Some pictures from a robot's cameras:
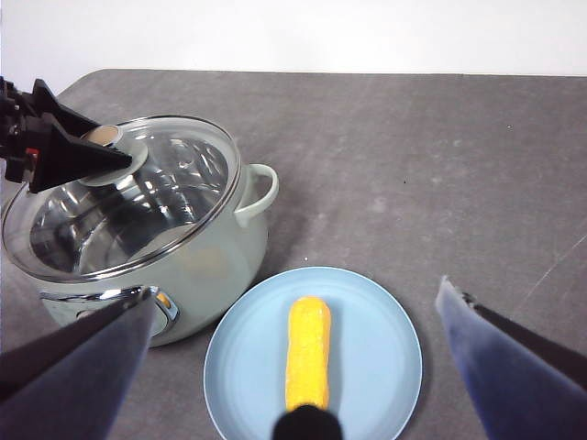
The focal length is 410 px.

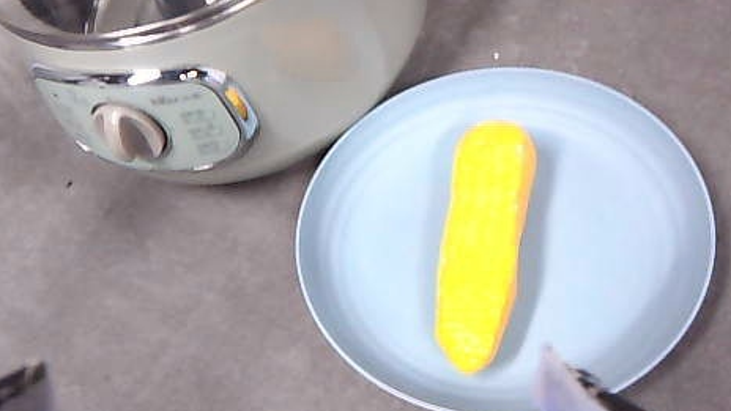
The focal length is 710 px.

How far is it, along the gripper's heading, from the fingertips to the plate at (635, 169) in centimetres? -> Approximately 24.0 centimeters
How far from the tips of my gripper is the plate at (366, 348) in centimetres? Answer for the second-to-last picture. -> Approximately 29.0 centimeters
